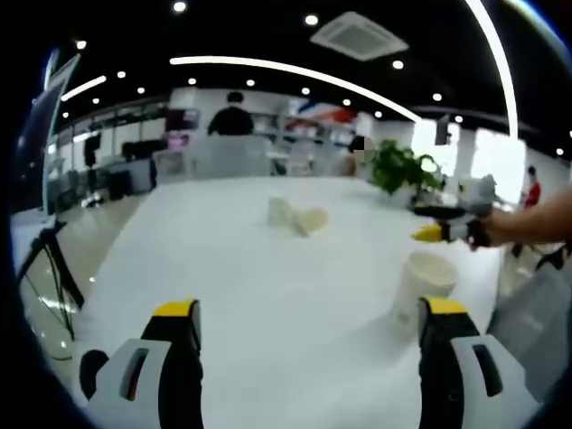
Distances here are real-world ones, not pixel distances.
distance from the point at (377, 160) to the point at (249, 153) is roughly 0.73 m
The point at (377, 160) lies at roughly 0.77 m from the camera.
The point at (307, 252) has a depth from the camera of 0.40 m.
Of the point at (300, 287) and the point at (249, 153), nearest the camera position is the point at (300, 287).
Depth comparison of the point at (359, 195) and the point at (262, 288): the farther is the point at (359, 195).
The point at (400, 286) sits 0.20 m from the camera.
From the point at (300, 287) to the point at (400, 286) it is 0.16 m.
